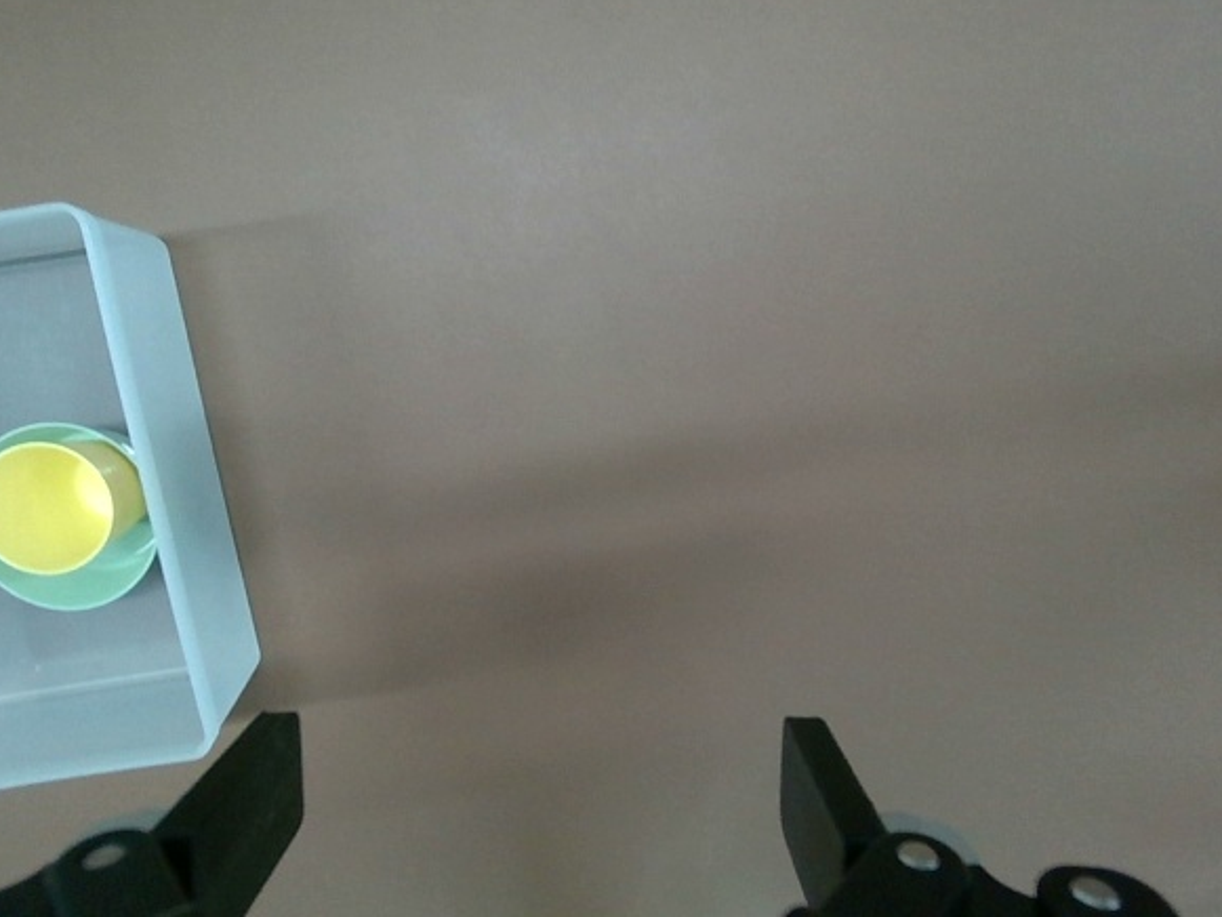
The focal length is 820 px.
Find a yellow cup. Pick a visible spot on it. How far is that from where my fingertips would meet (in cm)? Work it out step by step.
Where the fingertips would meet: pixel (546, 729), depth ≈ 16.4 cm
Yellow cup: pixel (51, 505), depth ≈ 47.2 cm
Ahead = object depth - fingertip depth = 47.2 - 16.4 = 30.8 cm
Right of the fingertips ≈ -30.9 cm
Down from the fingertips ≈ -1.3 cm
Total distance = sqrt(ahead^2 + right^2 + down^2) = sqrt(30.8^2 + (-30.9)^2 + (-1.3)^2) = 43.6 cm
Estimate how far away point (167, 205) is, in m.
0.52
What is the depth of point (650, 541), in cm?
56.7
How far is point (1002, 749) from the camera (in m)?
0.60
